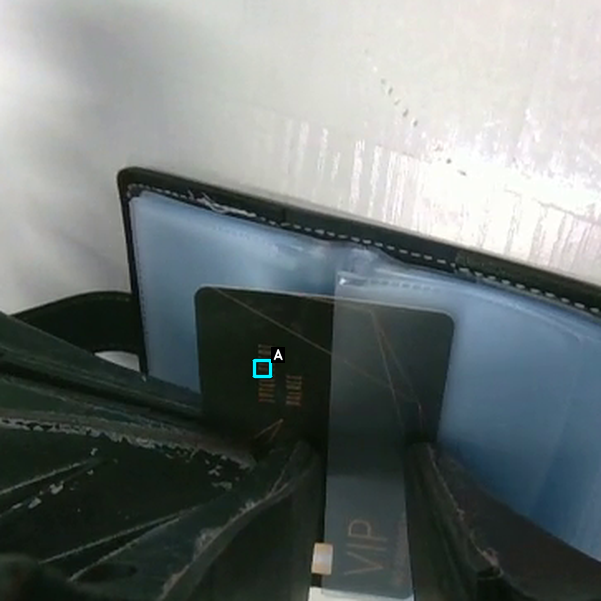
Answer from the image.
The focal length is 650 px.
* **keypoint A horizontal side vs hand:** left
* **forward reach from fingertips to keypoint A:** 1.2 cm
